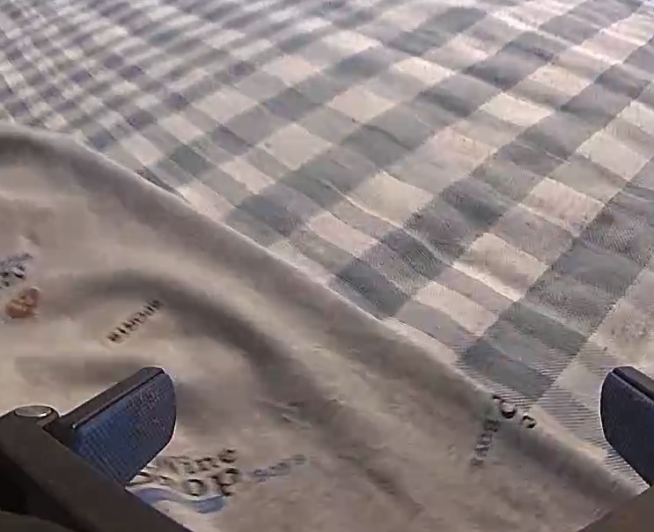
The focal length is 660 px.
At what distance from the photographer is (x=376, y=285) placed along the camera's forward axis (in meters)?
0.26

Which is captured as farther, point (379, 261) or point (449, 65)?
point (449, 65)

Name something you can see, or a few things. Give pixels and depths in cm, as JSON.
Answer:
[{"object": "pants", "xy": [72, 295], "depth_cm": 26.4}]

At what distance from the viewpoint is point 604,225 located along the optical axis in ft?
0.90

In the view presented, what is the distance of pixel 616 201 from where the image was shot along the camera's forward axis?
285mm

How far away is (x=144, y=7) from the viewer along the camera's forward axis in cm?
48.1

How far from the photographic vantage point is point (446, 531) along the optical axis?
186 mm

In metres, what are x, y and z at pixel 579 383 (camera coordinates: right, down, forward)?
(0.088, 0.043, 0.219)

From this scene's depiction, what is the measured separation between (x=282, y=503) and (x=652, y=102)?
0.30 metres

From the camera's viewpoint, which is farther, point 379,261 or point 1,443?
point 379,261

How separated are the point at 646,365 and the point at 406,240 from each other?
111 millimetres

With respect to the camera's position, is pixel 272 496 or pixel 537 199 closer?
pixel 272 496

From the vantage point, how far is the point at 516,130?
0.33m

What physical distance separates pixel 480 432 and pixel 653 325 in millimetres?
85

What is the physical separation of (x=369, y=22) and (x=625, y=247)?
24.9 cm

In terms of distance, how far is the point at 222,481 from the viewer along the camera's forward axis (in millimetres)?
204

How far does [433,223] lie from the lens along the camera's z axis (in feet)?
0.93

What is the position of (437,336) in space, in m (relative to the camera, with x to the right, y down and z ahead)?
(0.040, 0.026, 0.239)
